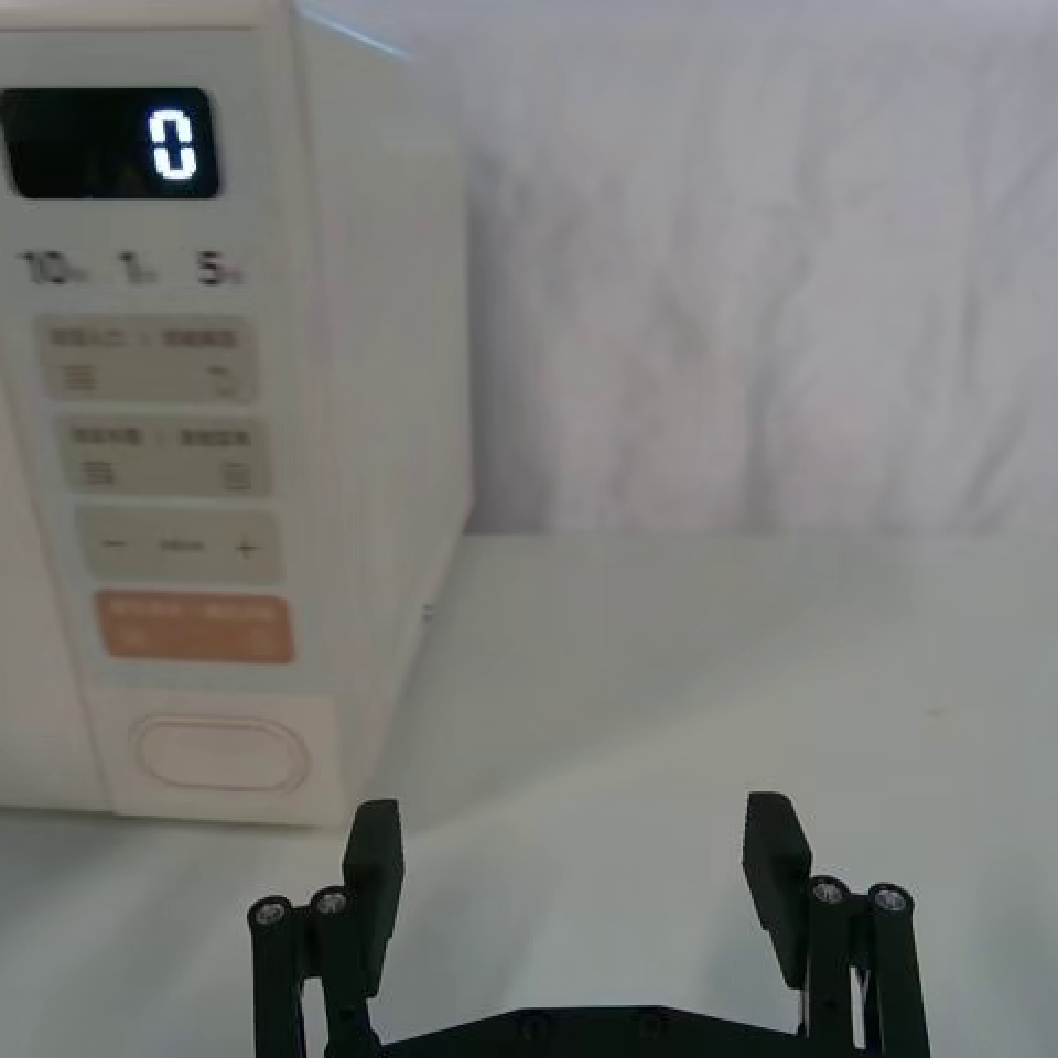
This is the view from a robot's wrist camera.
Prompt: Determine the length of the button. Give it in centimeters.
Response: 5.6 cm.

Prompt: What's the range from the camera to the button? Give it in centimeters.
Response: 27.2 cm.

